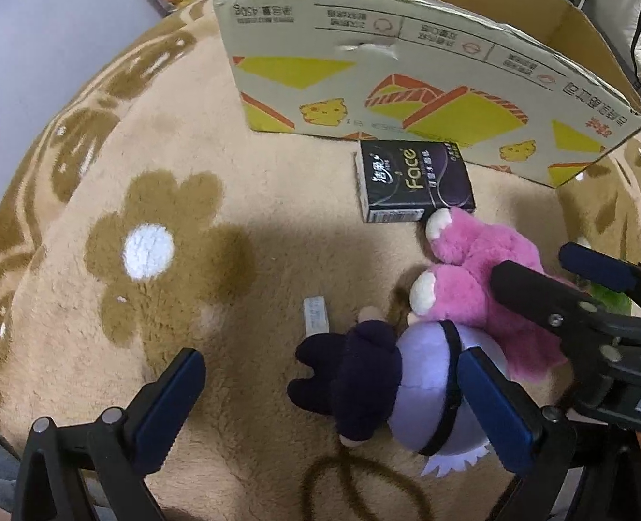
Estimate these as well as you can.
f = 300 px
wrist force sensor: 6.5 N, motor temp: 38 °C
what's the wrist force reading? 6.5 N
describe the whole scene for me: Two plush toys, one pink and white and one in purples, lie on a fuzzy tan blanket-like cloth with a flower pattern. A black packet marked "Face" sits by them, in front of an open printed cardboard box. Black gripper parts with dark blue pads come in from the left and right.
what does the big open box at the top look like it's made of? It looks like printed cardboard.
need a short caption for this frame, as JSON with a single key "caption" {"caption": "Plush toys and a black packet on a tan floral cloth beside an open box"}
The black tissue pack at (413, 181) nearer to the lens than the cardboard box at (432, 70)? Answer in JSON. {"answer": false}
